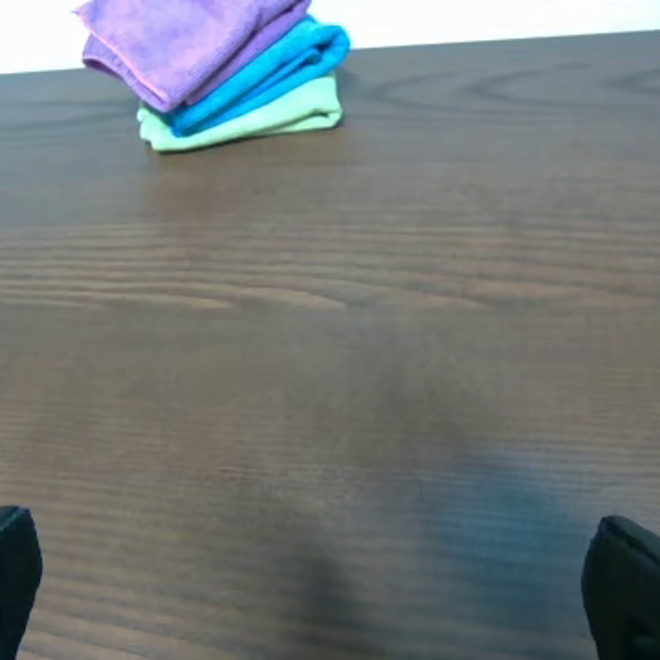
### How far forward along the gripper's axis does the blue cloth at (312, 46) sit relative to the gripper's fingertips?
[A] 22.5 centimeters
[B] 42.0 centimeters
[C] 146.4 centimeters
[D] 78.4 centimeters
[B]

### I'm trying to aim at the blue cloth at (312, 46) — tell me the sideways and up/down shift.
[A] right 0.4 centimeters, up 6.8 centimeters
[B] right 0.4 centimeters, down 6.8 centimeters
[A]

